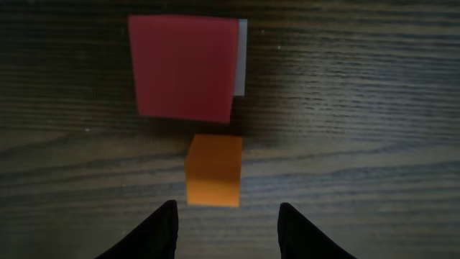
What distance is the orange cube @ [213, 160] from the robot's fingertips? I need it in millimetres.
24 mm
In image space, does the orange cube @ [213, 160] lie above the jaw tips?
yes
